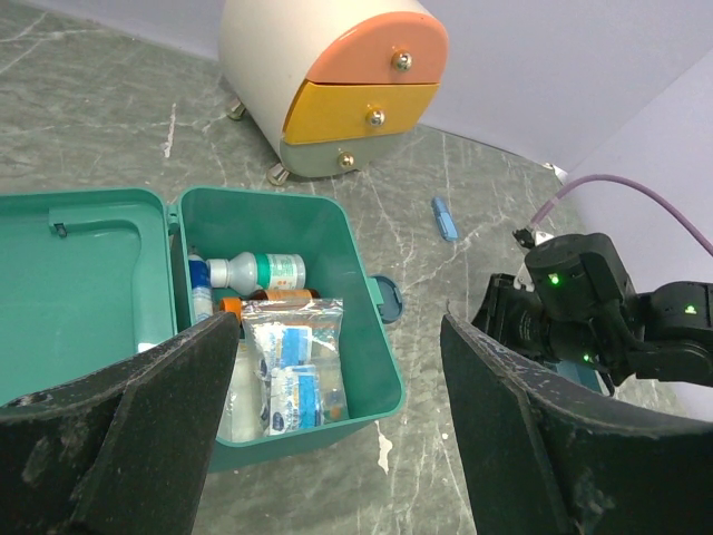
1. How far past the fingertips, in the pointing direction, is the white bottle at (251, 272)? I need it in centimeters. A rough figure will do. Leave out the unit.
20
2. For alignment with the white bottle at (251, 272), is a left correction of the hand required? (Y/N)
Y.
